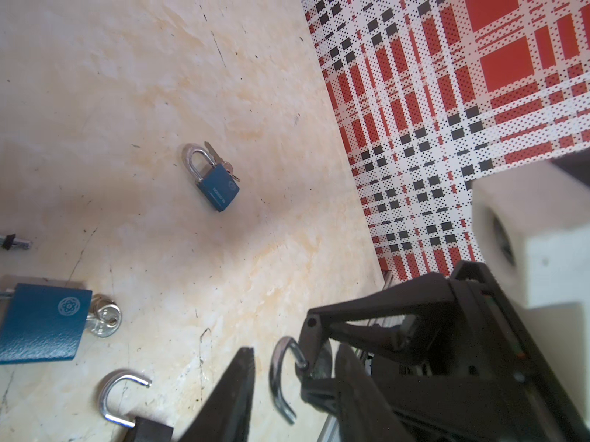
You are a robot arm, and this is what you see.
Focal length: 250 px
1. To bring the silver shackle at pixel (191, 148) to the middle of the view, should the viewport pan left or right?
Left.
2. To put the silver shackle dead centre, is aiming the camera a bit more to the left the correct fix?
Yes.
